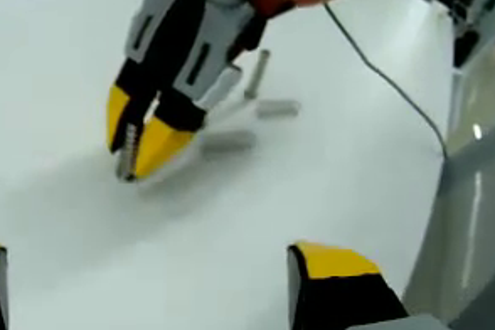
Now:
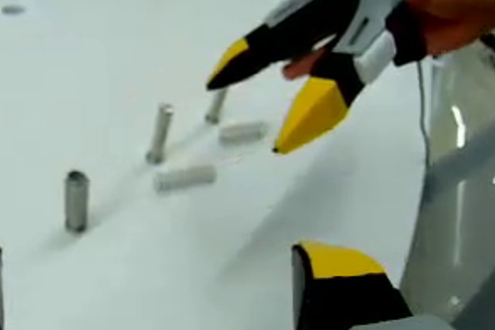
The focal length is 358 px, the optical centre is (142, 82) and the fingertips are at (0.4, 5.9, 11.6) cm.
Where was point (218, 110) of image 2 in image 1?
[256, 83]
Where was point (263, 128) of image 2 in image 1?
[297, 105]
